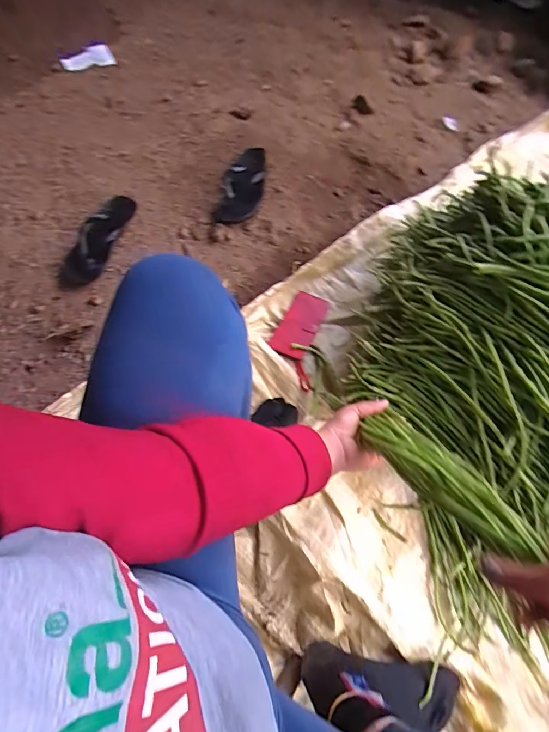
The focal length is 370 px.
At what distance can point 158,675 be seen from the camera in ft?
0.730

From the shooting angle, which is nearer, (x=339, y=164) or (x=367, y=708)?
(x=367, y=708)

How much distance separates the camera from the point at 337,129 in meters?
1.085

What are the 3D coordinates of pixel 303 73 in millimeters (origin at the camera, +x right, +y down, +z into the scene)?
(101, -949, 1198)

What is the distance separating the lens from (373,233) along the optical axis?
0.878 meters

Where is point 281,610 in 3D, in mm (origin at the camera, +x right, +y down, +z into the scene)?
(15, 401, 619)

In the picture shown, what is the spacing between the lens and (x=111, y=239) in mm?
896

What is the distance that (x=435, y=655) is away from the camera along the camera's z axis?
551mm

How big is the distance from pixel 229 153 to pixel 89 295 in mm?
601

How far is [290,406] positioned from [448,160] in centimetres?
95.6

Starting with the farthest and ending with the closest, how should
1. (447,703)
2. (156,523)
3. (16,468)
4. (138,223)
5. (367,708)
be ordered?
(138,223) > (447,703) > (367,708) > (156,523) > (16,468)

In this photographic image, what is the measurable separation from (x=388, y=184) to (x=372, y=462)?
82.5cm

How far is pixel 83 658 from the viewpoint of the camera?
19.2cm

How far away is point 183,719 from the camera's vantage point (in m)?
0.224

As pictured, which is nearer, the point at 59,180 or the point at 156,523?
the point at 156,523

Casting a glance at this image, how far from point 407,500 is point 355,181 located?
81.7 cm

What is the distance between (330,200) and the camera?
0.999m

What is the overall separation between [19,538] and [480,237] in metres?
0.694

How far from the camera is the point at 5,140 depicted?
111.0cm

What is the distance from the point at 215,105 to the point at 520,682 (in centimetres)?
157.0

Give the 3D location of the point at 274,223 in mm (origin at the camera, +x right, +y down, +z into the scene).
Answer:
(6, -367, 957)

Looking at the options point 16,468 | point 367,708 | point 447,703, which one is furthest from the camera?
point 447,703

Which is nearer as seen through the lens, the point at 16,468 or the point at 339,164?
the point at 16,468
